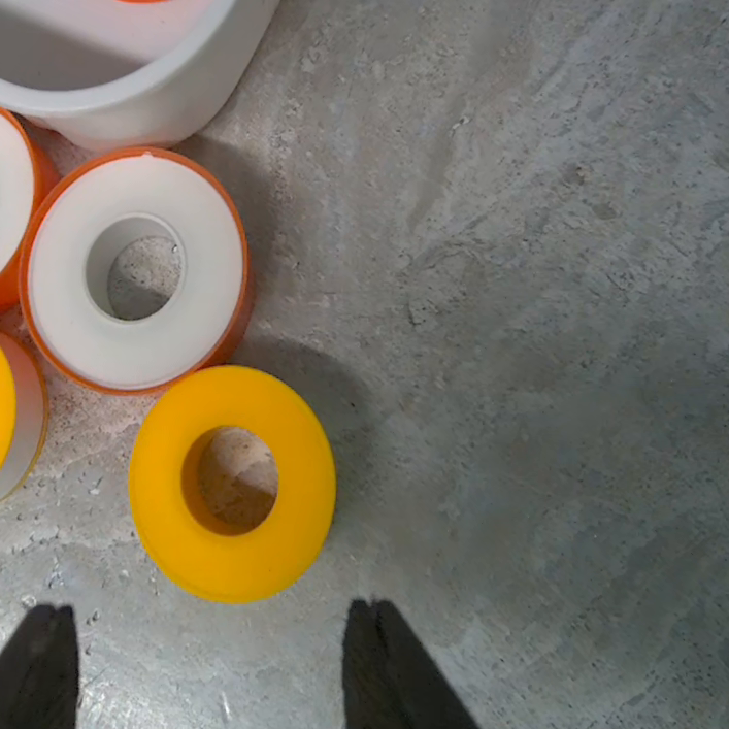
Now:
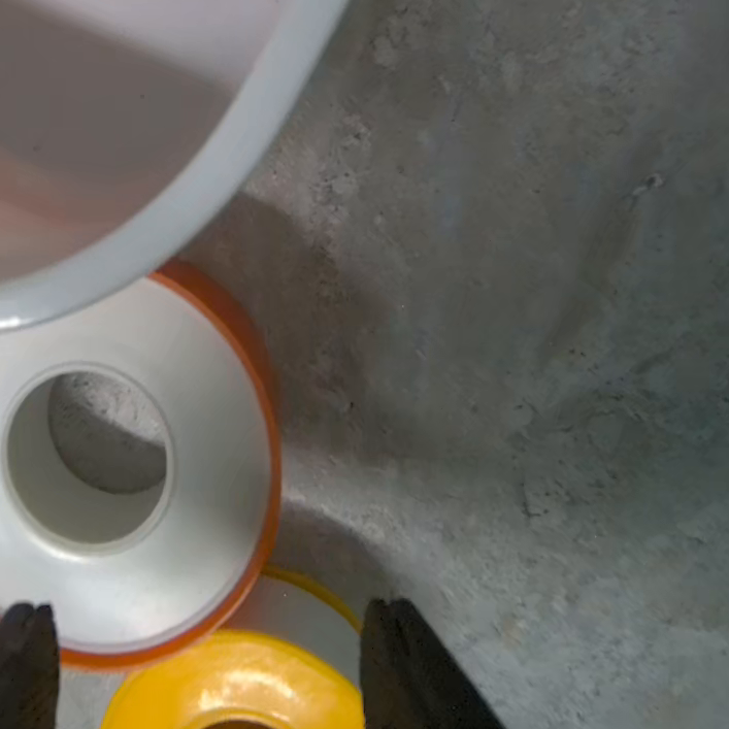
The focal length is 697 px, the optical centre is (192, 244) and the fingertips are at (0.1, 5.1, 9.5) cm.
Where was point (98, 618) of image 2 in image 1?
[136, 365]
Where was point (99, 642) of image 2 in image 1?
[136, 381]
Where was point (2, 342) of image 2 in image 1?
[88, 202]
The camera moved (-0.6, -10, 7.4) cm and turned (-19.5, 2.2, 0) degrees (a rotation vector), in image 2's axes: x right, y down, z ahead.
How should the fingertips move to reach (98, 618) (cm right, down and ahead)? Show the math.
In image 1: (136, 365)
Lens distortion: small
Without the rotation = (136, 365) rotated by (19.5, -2.2, 0) degrees = (109, 125)
Disparity in y = 125 - 618 = -493 px
Pixels from centre = 125 - 244 = -119 px
Depth = (focal length * move down - pixels from centre * move ahead) / disparity = (697 * (-10) - (-119) * 7.4) / (-493) = (-6970 - (-880.6)) / (-493) = -6089.4 / (-493) = 12.4 cm
Right of the camera ≈ -1.7 cm
Down from the camera ≈ 6.2 cm
Offset = (right, down, depth) - fingertips = (-1.7, 6.2, 12.4) - (0.1, 5.1, 9.5) = (-1.8, 1.1, 2.9) cm
Between the fingers? no
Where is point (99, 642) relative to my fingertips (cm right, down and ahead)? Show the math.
In image 1: (136, 381)
Lens distortion: small
Without the rotation = (136, 381) rotated by (19.5, -2.2, 0) degrees = (109, 141)
Disparity in y = 141 - 642 = -501 px
Pixels from centre = 141 - 244 = -103 px
Depth = (focal length * move down - pixels from centre * move ahead) / disparity = (697 * (-10) - (-103) * 7.4) / (-501) = (-6970 - (-762.2)) / (-501) = -6207.8 / (-501) = 12.4 cm
Right of the camera ≈ -1.7 cm
Down from the camera ≈ 6.6 cm
Offset = (right, down, depth) - fingertips = (-1.7, 6.6, 12.4) - (0.1, 5.1, 9.5) = (-1.8, 1.5, 2.9) cm
Between the fingers? no
